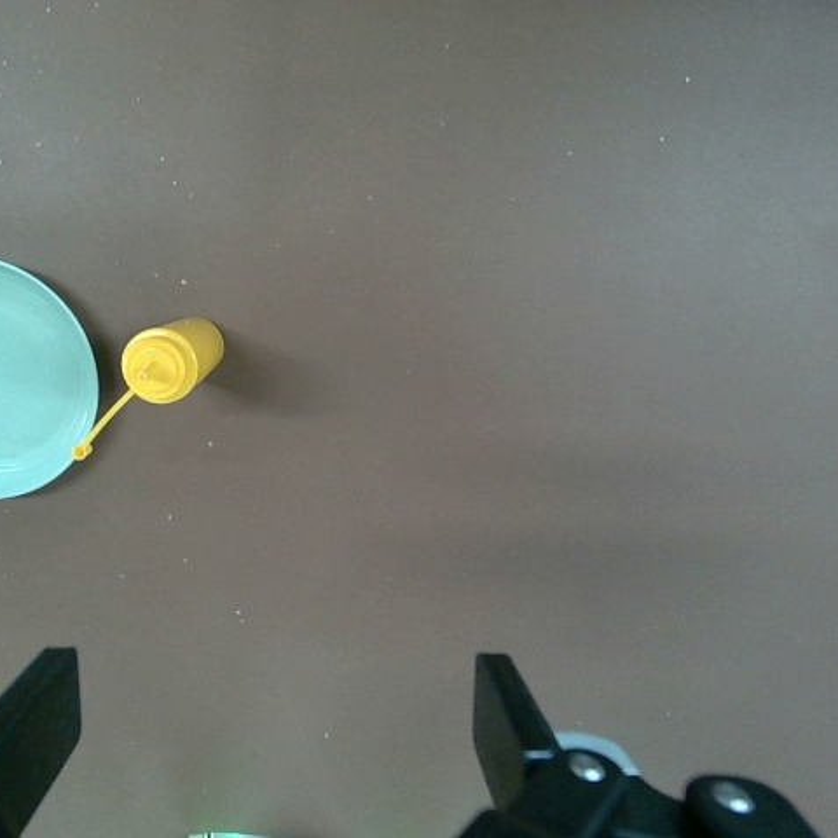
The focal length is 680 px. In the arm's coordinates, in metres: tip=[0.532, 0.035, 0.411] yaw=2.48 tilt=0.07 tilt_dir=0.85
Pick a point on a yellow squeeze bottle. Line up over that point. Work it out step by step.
Yellow squeeze bottle: pixel (166, 362)
Spot straight below the gripper: (311, 402)
Gap right in the image ~ -0.084 m
Gap up in the image ~ 0.050 m
Image right, in the arm's axes = (cos(yaw), sin(yaw)) = (cos(2.48), sin(2.48)) = (-0.789, 0.614)
Image up, in the arm's axes = (-sin(yaw), cos(yaw)) = (-0.614, -0.789)
Move = gap right * image right + gap up * image up = -0.084 * (-0.789, 0.614) + 0.050 * (-0.614, -0.789) = (0.036, -0.091) m
New position = tip + move = (0.532, 0.035) + (0.036, -0.091) = (0.568, -0.056) m
Length of the move = sqrt(0.036**2 + (-0.091)**2) = 0.098 m
Already lined up (within 0.02 m)? 0.098 >= 0.02, so no
